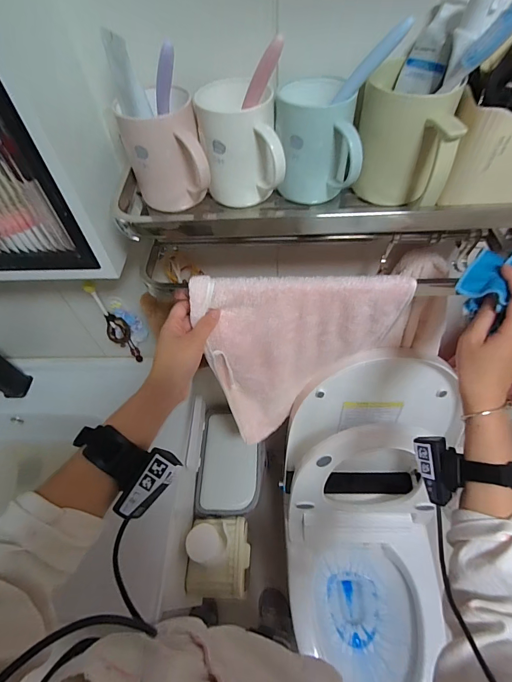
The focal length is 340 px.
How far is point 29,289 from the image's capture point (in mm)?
730

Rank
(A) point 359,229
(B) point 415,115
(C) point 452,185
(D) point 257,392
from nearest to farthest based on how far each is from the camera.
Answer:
1. (B) point 415,115
2. (C) point 452,185
3. (A) point 359,229
4. (D) point 257,392

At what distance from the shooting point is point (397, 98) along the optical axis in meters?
0.312

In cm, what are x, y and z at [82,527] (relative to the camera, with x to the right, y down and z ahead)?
(-16.3, 17.5, 32.3)

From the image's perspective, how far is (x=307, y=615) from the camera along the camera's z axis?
87.3 cm

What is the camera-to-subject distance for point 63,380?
0.806 m

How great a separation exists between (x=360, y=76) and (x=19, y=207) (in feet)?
1.233

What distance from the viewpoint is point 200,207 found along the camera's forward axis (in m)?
0.417

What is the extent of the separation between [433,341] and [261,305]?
354 millimetres

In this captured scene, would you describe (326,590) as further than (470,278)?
Yes

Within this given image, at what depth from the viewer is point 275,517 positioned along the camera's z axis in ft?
4.076

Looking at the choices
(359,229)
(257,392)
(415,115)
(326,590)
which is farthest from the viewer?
(326,590)

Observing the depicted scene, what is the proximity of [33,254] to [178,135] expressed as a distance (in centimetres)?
23.6

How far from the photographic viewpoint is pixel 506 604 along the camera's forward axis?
0.299 m

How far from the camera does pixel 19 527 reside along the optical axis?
29.1 centimetres

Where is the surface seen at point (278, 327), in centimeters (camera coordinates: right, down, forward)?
(2.9, -1.7, 44.9)

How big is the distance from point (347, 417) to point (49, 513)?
0.597 meters

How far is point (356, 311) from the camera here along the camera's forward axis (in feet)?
1.405

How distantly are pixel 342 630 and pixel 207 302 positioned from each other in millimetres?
1053

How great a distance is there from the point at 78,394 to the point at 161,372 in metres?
0.550

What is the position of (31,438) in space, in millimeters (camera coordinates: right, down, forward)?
(-509, 222, 779)

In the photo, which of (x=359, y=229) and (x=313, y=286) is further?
(x=359, y=229)

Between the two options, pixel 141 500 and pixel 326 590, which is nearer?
pixel 141 500
